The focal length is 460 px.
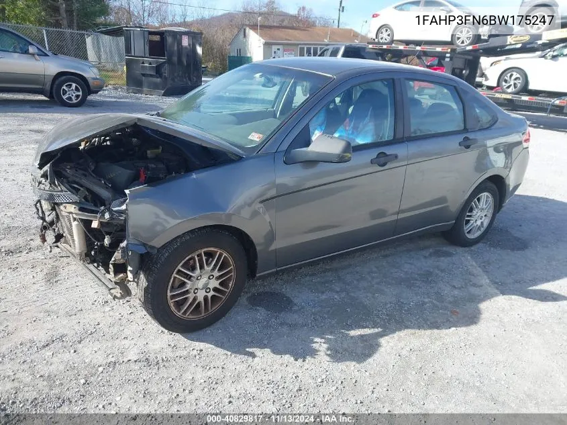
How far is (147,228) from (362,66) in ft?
7.36

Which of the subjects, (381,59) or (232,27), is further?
(232,27)

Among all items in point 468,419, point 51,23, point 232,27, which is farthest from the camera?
point 232,27

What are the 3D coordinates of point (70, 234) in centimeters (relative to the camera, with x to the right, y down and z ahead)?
(-150, 16, 325)

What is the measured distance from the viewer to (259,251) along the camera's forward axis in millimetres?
3328

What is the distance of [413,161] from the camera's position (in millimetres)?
3951

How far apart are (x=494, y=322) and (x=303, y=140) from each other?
206 cm

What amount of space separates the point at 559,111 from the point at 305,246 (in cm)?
1172

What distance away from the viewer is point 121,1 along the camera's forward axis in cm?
3812

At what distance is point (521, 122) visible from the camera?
16.5ft

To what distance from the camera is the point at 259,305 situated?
3.59 m

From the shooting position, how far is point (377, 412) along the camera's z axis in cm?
267

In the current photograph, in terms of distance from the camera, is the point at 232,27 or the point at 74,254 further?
the point at 232,27

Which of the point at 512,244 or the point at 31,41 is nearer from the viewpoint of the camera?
the point at 512,244

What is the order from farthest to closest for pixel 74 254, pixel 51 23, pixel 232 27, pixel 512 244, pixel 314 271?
1. pixel 232 27
2. pixel 51 23
3. pixel 512 244
4. pixel 314 271
5. pixel 74 254

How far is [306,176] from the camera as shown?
10.9 feet

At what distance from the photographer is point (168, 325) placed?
3.08 m

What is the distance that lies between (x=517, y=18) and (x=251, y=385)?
47.5 ft

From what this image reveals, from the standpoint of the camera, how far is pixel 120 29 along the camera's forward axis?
1529cm

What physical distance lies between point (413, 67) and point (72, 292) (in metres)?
3.50

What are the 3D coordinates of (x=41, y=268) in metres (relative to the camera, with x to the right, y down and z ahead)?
(-2.01, 0.46, 3.85)

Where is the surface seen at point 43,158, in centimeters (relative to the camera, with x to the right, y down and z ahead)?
(-169, -38, 326)

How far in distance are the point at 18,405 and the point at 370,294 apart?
2.59m
